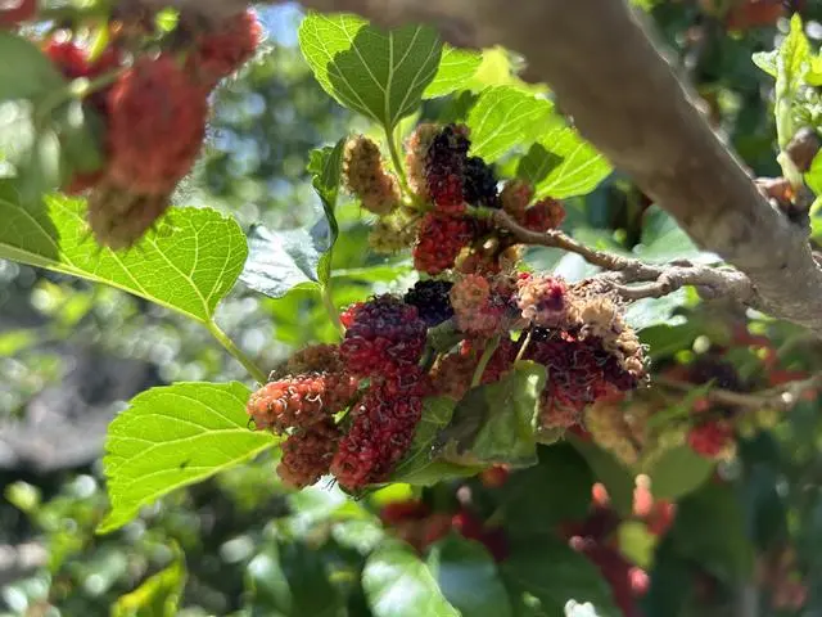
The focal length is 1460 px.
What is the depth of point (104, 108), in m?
0.25
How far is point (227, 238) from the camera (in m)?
0.35
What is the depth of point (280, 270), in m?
0.39
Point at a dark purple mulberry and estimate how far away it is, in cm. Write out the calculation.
Location: (432, 301)
Edges: (416, 283), (447, 319)
Apparent size = √((447 − 416)² + (319 − 283)²) = 48 px
Physical size ≈ 1.1 cm
Distance = focal length × physical size / apparent size = 1460 × 1.1 / 48 = 33.5 cm
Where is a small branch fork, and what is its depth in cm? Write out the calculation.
Location: (641, 271)
Edges: (495, 223), (757, 300)
Apparent size = √((757 − 495)² + (300 − 223)²) = 273 px
Physical size ≈ 6.1 cm
Distance = focal length × physical size / apparent size = 1460 × 6.1 / 273 = 32.6 cm
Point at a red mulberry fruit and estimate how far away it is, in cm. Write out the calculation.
Location: (154, 126)
Edges: (145, 194), (163, 55)
Apparent size = √((163 − 145)² + (194 − 55)²) = 140 px
Physical size ≈ 2.3 cm
Distance = focal length × physical size / apparent size = 1460 × 2.3 / 140 = 24.0 cm
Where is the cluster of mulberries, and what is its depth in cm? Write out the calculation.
Location: (150, 122)
Edges: (91, 230), (248, 12)
Apparent size = √((248 − 91)² + (230 − 12)²) = 269 px
Physical size ≈ 4.5 cm
Distance = focal length × physical size / apparent size = 1460 × 4.5 / 269 = 24.4 cm
